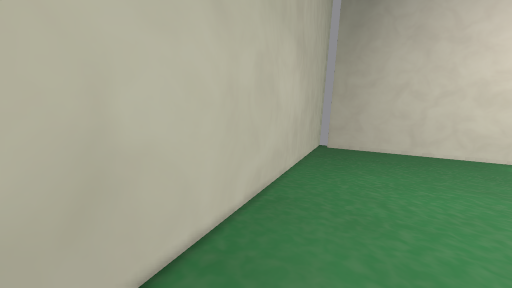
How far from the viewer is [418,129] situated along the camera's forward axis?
3.705m

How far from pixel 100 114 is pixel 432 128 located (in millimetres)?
4567

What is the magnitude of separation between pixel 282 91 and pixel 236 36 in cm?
68.3

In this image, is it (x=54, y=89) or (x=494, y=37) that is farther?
(x=494, y=37)

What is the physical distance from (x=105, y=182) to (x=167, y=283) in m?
0.262

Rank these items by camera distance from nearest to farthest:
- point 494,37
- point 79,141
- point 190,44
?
point 79,141 → point 190,44 → point 494,37

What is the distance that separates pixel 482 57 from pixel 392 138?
170.1 centimetres

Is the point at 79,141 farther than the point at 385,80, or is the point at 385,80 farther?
the point at 385,80

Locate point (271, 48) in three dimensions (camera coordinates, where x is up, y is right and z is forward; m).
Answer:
(0.479, 0.078, 1.104)

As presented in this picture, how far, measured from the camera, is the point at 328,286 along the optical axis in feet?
1.614

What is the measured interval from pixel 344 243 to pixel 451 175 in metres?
2.054

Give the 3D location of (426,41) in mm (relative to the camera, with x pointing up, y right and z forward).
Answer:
(1674, 2785, 3596)

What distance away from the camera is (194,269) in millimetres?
518

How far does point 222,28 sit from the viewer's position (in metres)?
0.657

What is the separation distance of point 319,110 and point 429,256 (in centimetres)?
350.9

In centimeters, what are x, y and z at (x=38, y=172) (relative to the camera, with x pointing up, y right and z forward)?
(-3.6, -27.7, 28.0)

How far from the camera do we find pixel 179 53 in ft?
1.633

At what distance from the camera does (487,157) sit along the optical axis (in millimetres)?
3414

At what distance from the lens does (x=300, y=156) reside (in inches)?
92.52

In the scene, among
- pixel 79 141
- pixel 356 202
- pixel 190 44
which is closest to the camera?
pixel 79 141

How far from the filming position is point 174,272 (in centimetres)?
50.3

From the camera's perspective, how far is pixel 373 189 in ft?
4.440
